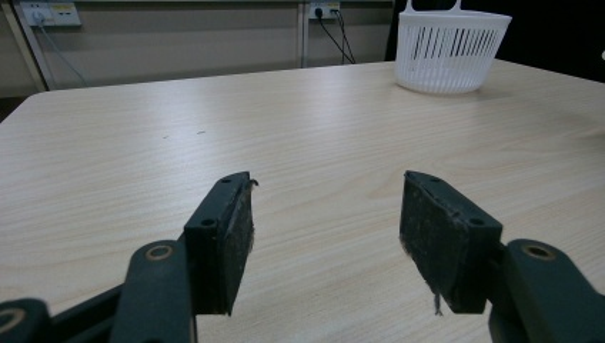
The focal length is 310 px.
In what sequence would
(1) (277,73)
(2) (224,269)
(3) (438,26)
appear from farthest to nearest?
(1) (277,73), (3) (438,26), (2) (224,269)

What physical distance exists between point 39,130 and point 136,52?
1.301 meters

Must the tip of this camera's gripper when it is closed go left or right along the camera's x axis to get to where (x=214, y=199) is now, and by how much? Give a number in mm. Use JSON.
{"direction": "left", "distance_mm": 33}

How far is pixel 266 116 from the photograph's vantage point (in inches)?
13.95

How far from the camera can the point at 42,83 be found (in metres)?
1.322

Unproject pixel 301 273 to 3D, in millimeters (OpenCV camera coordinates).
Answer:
(-1, 55, 168)

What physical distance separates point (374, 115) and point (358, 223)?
7.93 inches

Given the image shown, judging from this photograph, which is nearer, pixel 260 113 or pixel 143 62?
pixel 260 113

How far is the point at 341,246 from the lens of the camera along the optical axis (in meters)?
0.186

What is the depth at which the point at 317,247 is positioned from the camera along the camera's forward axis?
0.185 meters

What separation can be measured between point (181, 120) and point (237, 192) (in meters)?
0.285

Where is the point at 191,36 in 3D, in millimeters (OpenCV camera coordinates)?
(-525, -640, 1459)

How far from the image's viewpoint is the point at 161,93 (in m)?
0.414

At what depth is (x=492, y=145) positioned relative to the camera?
0.310m

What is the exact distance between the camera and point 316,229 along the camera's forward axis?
198 millimetres

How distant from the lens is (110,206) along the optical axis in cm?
21.2

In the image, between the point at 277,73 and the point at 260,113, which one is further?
the point at 277,73

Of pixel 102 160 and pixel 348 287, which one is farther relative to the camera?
pixel 102 160

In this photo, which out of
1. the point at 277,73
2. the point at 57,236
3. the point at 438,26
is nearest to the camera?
the point at 57,236

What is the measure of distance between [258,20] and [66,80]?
3.005ft

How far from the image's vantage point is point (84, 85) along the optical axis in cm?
139.3

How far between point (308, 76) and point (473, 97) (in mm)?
247

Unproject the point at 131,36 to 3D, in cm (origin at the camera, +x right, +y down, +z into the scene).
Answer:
(-76.1, -60.3, 136.9)

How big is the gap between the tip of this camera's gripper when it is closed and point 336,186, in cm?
12.7

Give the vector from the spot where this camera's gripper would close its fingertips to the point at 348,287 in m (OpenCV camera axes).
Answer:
(0.014, 0.053, 0.048)

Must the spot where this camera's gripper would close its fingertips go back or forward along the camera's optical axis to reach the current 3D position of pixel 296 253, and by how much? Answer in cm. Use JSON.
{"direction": "forward", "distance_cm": 6.6}

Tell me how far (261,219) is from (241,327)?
2.98 inches
